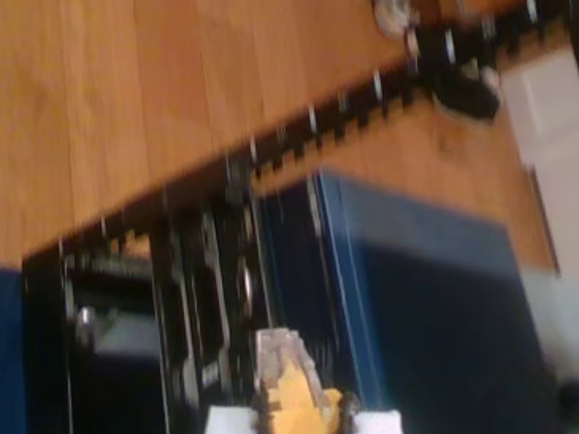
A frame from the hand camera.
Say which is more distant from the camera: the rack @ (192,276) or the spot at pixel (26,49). The spot at pixel (26,49).
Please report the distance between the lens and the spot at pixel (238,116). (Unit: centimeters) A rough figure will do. 229 centimeters.
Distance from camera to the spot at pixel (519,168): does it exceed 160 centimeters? Yes.
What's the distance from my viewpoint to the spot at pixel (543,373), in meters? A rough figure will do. 0.64 meters.
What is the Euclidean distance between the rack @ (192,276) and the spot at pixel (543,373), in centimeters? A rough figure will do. 25 centimeters.
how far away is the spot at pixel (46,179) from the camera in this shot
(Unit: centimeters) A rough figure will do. 179 centimeters.
